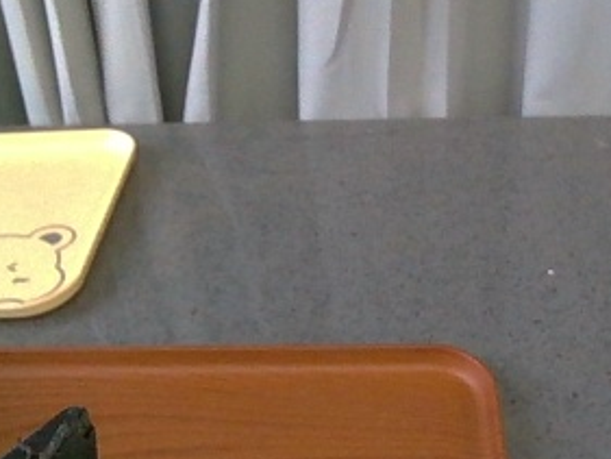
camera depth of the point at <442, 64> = 27 in
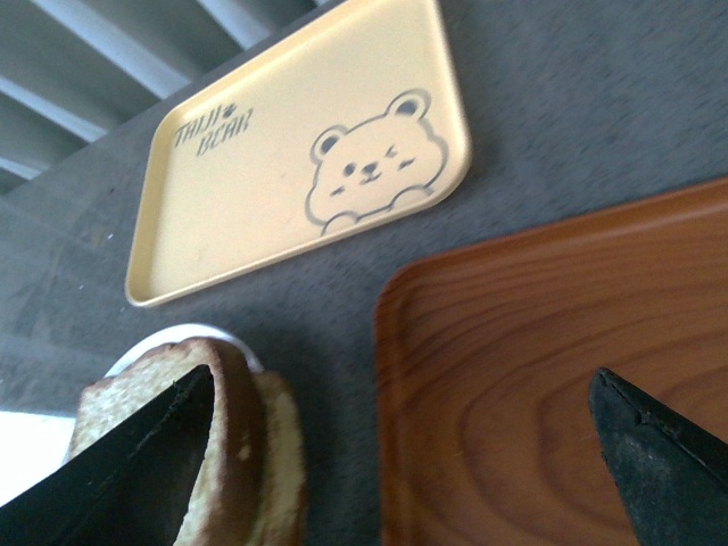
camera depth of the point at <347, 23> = 15 in
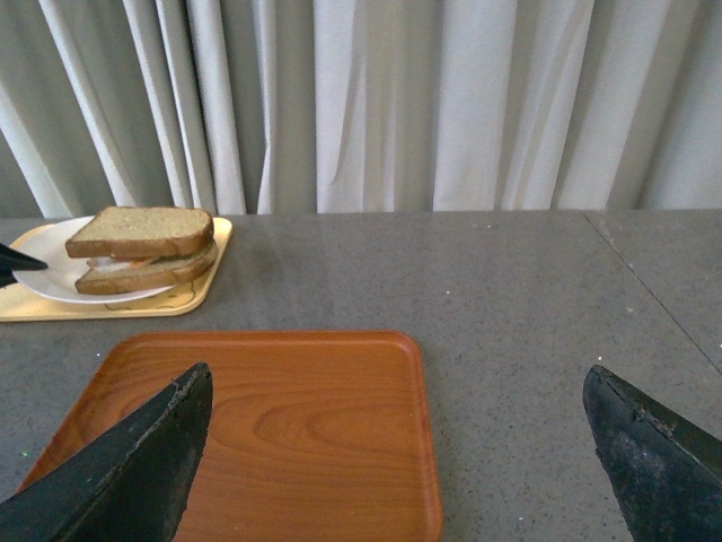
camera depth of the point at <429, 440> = 14 in
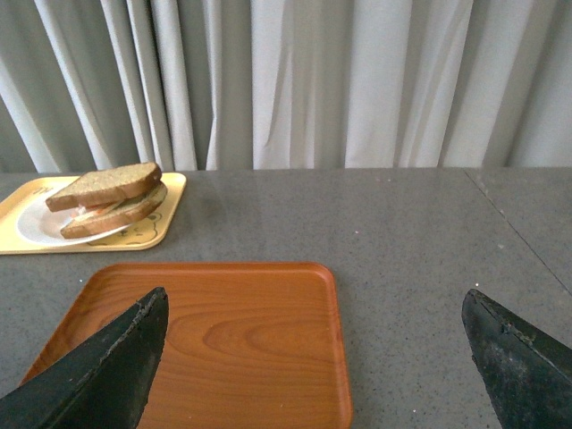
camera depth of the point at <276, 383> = 13 in
